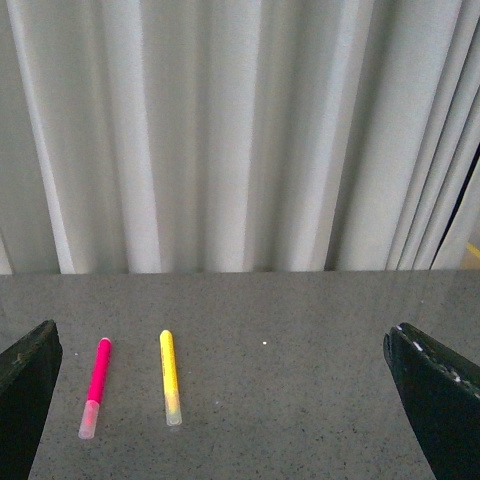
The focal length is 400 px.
[INFO] end effector lateral offset to the pink pen: 105 mm to the left
[INFO] the yellow marker at column 169, row 372 depth from viewpoint: 459 mm
[INFO] the pink pen range from camera: 446 mm
[INFO] left-right and up-down from the gripper axis to the yellow marker at column 169, row 372: 26 mm to the left / 288 mm down
[INFO] hand-cam up/down offset from the gripper axis to the pink pen: 284 mm down
